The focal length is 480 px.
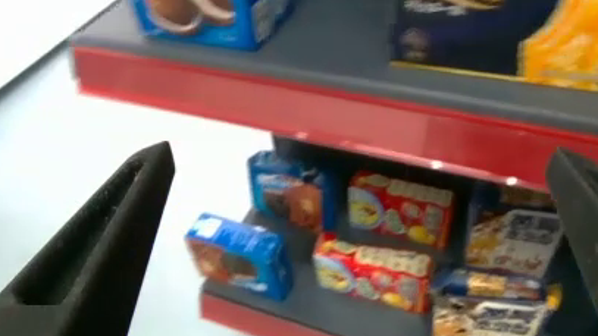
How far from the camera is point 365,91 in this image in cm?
31.1

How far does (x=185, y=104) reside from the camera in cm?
37.5

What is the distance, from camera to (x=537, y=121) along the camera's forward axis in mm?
273

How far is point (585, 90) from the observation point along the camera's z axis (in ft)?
0.936

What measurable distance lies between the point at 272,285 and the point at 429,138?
1.271 feet

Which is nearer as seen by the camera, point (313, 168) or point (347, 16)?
point (347, 16)

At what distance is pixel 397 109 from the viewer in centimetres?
30.1

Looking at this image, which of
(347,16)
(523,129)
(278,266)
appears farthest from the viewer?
(278,266)

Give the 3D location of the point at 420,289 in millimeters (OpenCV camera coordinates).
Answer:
(148, 148, 571)

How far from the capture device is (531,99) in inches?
11.12

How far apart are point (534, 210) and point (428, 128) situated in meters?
0.307

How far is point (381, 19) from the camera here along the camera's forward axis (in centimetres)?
37.6

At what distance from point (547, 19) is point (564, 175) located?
0.197 m

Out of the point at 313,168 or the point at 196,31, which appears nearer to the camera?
the point at 196,31

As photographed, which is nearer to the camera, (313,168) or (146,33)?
(146,33)

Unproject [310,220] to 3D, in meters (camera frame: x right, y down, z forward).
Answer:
(0.018, 0.079, 0.710)

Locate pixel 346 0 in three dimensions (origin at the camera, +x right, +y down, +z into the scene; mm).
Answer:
(39, -138, 402)

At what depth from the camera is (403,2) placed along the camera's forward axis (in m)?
0.311

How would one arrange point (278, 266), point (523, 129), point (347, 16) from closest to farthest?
1. point (523, 129)
2. point (347, 16)
3. point (278, 266)

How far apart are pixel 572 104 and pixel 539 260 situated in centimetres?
36.2

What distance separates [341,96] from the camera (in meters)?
0.314

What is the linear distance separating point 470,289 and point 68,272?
45.9 centimetres

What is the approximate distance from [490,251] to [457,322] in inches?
5.15
